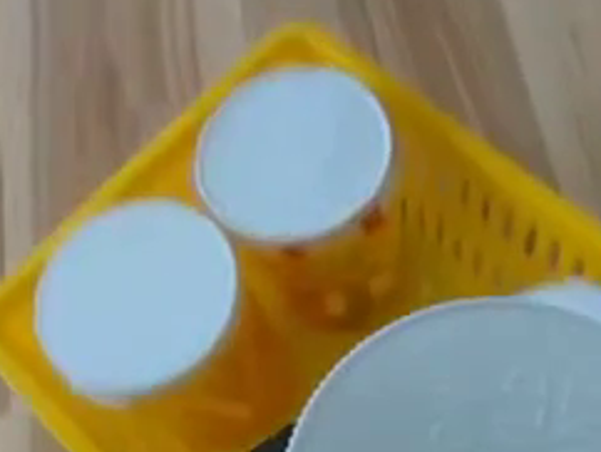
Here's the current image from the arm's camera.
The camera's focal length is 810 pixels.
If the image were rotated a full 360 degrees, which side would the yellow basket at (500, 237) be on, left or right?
right
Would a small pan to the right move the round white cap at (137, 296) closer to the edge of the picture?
yes
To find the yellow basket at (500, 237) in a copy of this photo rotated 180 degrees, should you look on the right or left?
left
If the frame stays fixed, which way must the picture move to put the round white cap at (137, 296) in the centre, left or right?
right
